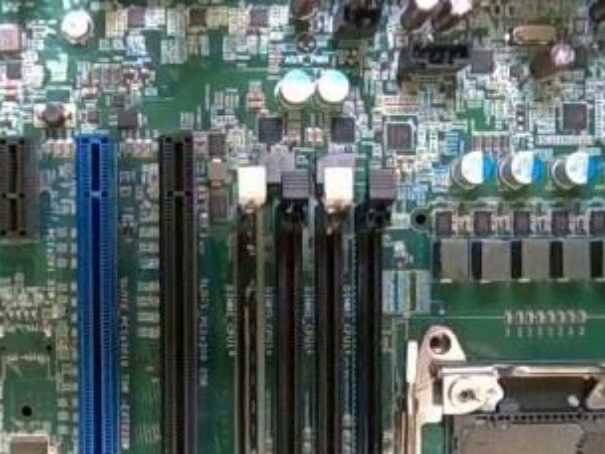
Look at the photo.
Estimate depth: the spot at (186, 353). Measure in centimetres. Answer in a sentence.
The spot at (186, 353) sits about 19.3 cm away.

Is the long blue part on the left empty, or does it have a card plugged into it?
It is empty, with no card plugged in.

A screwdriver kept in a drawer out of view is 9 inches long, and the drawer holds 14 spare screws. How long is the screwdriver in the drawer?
9 inches

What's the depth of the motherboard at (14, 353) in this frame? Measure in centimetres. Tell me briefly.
Approximately 19.0 cm.

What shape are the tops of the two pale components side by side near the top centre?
Their tops are round.

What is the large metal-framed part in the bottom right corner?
A CPU socket

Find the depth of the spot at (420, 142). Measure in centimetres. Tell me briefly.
Maybe 20.9 cm.

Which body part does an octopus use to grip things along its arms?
An octopus grips things with the suckers along its arms.

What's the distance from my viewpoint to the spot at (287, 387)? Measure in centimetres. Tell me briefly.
Depth: 19.8 cm.

